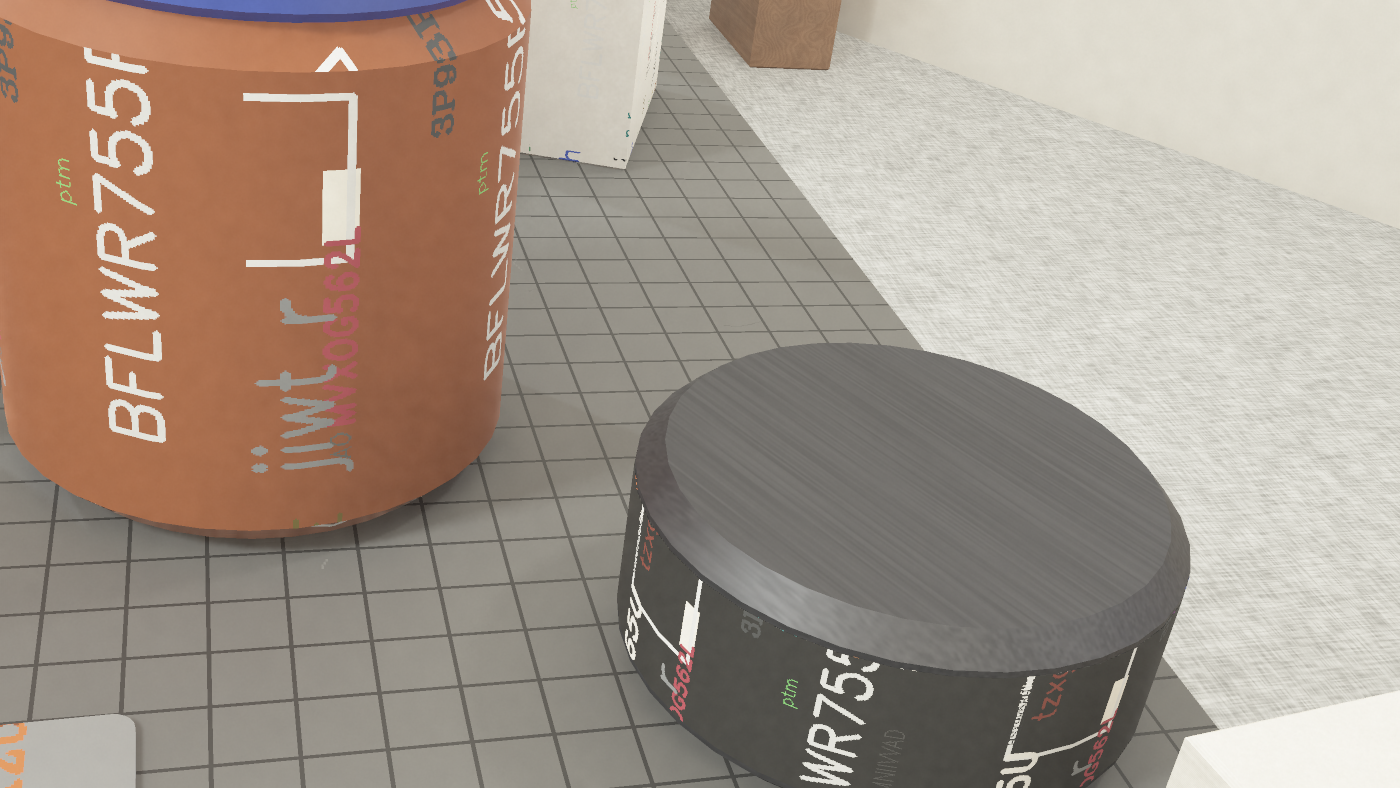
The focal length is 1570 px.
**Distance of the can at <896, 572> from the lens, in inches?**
8

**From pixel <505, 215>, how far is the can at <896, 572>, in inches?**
4

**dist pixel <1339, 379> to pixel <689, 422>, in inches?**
88

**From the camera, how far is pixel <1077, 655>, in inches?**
8

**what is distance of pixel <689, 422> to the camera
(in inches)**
9

